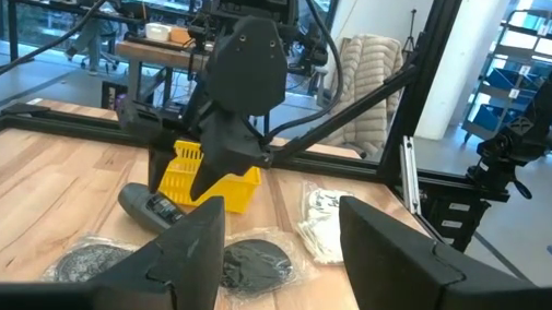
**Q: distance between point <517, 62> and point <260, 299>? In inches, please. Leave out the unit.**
192.7

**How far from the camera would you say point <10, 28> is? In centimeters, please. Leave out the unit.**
358.1

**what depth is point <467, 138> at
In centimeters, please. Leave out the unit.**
456.1

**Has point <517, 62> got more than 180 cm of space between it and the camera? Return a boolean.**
true

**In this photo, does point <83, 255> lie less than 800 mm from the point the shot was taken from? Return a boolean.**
true

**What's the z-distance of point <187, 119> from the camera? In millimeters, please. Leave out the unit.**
369

